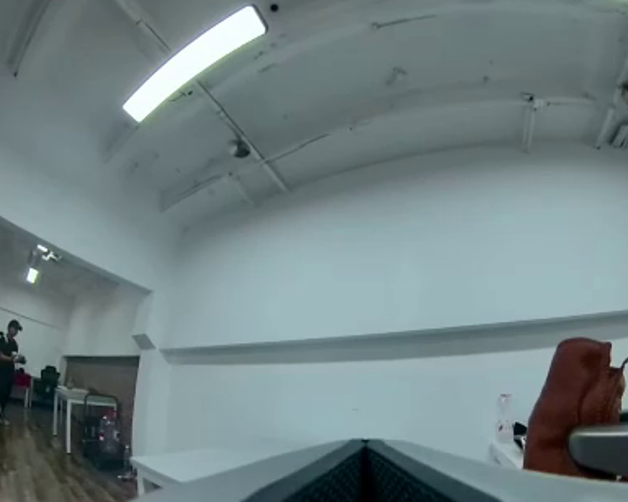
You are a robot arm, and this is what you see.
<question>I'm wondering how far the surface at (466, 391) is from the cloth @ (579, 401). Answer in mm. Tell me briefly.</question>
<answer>The actual distance between the cloth @ (579, 401) and the surface at (466, 391) is close to 1385 mm.</answer>
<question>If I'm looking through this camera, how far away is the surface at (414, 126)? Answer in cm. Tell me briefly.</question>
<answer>The range from the camera to the surface at (414, 126) is 185.6 cm.</answer>
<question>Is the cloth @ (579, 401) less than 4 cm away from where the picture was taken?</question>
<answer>No.</answer>
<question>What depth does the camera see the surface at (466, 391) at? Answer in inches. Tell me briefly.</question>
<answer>The surface at (466, 391) is at a depth of 42.4 in.</answer>
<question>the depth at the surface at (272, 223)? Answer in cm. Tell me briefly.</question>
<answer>Measured from the camera, the surface at (272, 223) is 239.4 cm away.</answer>
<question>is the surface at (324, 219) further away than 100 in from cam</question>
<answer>No.</answer>
